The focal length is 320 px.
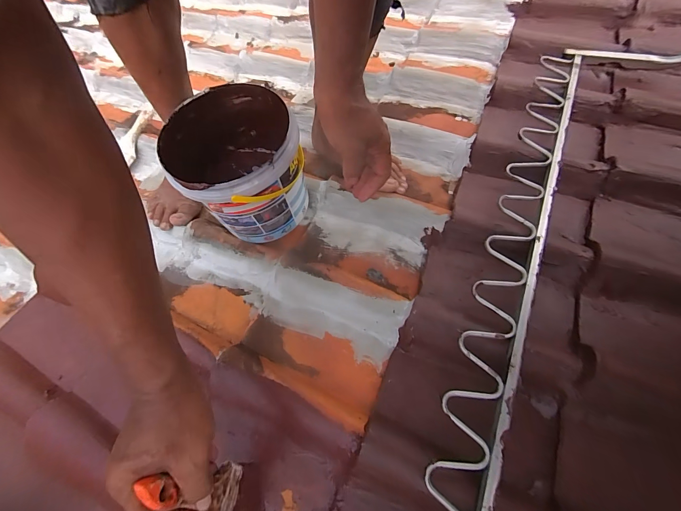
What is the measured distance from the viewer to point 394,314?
495mm

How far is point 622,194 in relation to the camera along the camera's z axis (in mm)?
551

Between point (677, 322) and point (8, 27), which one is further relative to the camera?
point (677, 322)

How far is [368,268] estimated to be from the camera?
570mm

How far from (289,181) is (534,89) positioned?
0.558 meters

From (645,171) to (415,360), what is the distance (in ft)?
1.733

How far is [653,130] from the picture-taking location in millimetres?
624

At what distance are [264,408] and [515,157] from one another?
23.86 inches

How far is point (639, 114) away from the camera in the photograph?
0.618 metres

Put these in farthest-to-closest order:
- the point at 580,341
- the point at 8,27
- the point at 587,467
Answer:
1. the point at 580,341
2. the point at 587,467
3. the point at 8,27

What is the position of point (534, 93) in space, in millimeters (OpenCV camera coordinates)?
(400, -335, 667)

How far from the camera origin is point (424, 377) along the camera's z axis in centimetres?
45.8

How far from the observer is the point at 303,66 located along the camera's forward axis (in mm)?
874

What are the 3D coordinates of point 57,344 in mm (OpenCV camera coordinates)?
(-514, 162, 586)

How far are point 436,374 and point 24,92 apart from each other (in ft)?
1.622

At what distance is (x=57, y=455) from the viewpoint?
0.484 metres

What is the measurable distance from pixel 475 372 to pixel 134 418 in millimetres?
380

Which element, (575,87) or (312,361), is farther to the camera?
(575,87)

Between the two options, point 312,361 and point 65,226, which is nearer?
point 65,226

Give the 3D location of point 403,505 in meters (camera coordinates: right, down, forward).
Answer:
(0.076, 0.298, 0.386)

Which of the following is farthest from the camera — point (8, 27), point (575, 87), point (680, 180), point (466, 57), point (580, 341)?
point (466, 57)

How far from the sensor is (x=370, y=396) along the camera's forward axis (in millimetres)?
462

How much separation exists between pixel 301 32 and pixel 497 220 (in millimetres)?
854
